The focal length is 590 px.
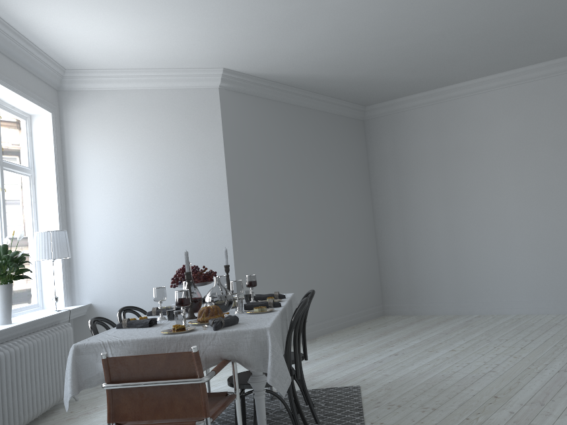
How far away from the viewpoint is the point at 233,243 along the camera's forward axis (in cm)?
674

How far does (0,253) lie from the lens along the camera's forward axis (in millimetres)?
4745

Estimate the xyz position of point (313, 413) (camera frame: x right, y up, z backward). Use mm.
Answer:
(206, -1389, -4061)

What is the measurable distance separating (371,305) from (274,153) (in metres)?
3.08

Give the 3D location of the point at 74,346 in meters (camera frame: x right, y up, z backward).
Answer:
(-1.09, -0.70, -3.07)

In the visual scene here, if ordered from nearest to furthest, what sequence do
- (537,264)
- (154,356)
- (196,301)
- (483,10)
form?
1. (154,356)
2. (196,301)
3. (483,10)
4. (537,264)

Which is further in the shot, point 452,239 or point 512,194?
point 452,239

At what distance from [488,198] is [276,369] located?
244 inches

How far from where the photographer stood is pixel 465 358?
18.6 feet

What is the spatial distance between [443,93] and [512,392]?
5281 mm

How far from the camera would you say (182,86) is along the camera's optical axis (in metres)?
6.71

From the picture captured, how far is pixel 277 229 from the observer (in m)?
7.41

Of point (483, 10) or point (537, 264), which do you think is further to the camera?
point (537, 264)

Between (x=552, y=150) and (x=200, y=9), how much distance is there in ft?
17.0

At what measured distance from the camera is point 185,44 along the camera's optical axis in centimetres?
586

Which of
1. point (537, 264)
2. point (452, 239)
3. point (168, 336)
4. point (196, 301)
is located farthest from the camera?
point (452, 239)

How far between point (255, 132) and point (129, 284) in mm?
2392

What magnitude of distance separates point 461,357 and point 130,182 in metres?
3.94

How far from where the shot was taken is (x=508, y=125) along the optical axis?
8115mm

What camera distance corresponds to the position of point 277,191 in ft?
24.6

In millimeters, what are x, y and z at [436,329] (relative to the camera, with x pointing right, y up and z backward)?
(1960, -1499, -7479)

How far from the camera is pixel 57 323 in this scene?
18.0 ft
